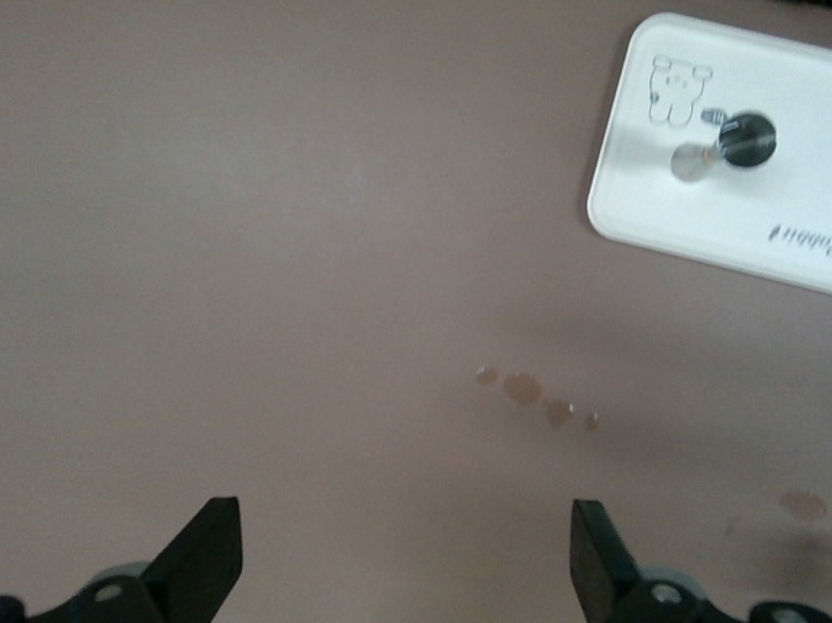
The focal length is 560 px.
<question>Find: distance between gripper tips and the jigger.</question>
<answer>About 44.1 cm from the jigger.</answer>
